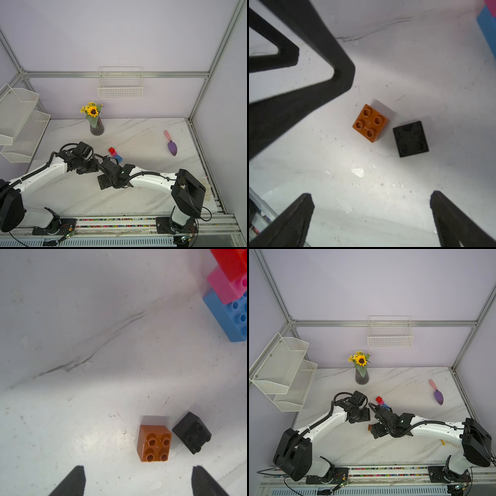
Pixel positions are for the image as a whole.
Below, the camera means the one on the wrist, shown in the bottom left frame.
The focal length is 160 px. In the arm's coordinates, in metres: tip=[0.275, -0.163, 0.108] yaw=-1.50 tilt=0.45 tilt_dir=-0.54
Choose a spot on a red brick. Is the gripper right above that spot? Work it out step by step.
Red brick: pixel (235, 260)
Spot straight below the gripper: (120, 427)
Offset right in the image ≈ 0.081 m
Offset up in the image ≈ 0.138 m
Image right, in the arm's axes = (cos(yaw), sin(yaw)) = (cos(-1.50), sin(-1.50)) = (0.071, -0.997)
Image up, in the arm's axes = (-sin(yaw), cos(yaw)) = (0.997, 0.071)
Move = offset right × image right + offset up × image up = 0.081 × (0.071, -0.997) + 0.138 × (0.997, 0.071) = (0.143, -0.071) m
New position = tip + move = (0.275, -0.163) + (0.143, -0.071) = (0.418, -0.234) m
Length of the move = √(0.143² + (-0.071)²) = 0.160 m
Lined up (within 0.02 m)? 0.160 ≥ 0.02, so no
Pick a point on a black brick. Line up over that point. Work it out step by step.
Black brick: pixel (192, 433)
Spot straight below the gripper: (120, 427)
Offset right in the image ≈ 0.080 m
Offset up in the image ≈ -0.009 m
Image right, in the arm's axes = (cos(yaw), sin(yaw)) = (cos(-1.50), sin(-1.50)) = (0.071, -0.997)
Image up, in the arm's axes = (-sin(yaw), cos(yaw)) = (0.997, 0.071)
Move = offset right × image right + offset up × image up = 0.080 × (0.071, -0.997) + (-0.009) × (0.997, 0.071) = (-0.003, -0.080) m
New position = tip + move = (0.275, -0.163) + (-0.003, -0.080) = (0.272, -0.243) m
Length of the move = √((-0.003)² + (-0.080)²) = 0.080 m
Already lined up (within 0.02 m)? 0.080 ≥ 0.02, so no
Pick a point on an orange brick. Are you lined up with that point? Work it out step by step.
Orange brick: pixel (153, 442)
Spot straight below the gripper: (120, 427)
Offset right in the image ≈ 0.032 m
Offset up in the image ≈ -0.013 m
Image right, in the arm's axes = (cos(yaw), sin(yaw)) = (cos(-1.50), sin(-1.50)) = (0.071, -0.997)
Image up, in the arm's axes = (-sin(yaw), cos(yaw)) = (0.997, 0.071)
Move = offset right × image right + offset up × image up = 0.032 × (0.071, -0.997) + (-0.013) × (0.997, 0.071) = (-0.011, -0.033) m
New position = tip + move = (0.275, -0.163) + (-0.011, -0.033) = (0.264, -0.196) m
Length of the move = √((-0.011)² + (-0.033)²) = 0.035 m
Lined up (within 0.02 m)? 0.035 ≥ 0.02, so no
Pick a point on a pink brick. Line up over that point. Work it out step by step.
Pink brick: pixel (227, 284)
Spot straight below the gripper: (120, 427)
Offset right in the image ≈ 0.090 m
Offset up in the image ≈ 0.129 m
Image right, in the arm's axes = (cos(yaw), sin(yaw)) = (cos(-1.50), sin(-1.50)) = (0.071, -0.997)
Image up, in the arm's axes = (-sin(yaw), cos(yaw)) = (0.997, 0.071)
Move = offset right × image right + offset up × image up = 0.090 × (0.071, -0.997) + 0.129 × (0.997, 0.071) = (0.135, -0.081) m
New position = tip + move = (0.275, -0.163) + (0.135, -0.081) = (0.410, -0.244) m
Length of the move = √(0.135² + (-0.081)²) = 0.157 m
Already lined up (within 0.02 m)? 0.157 ≥ 0.02, so no
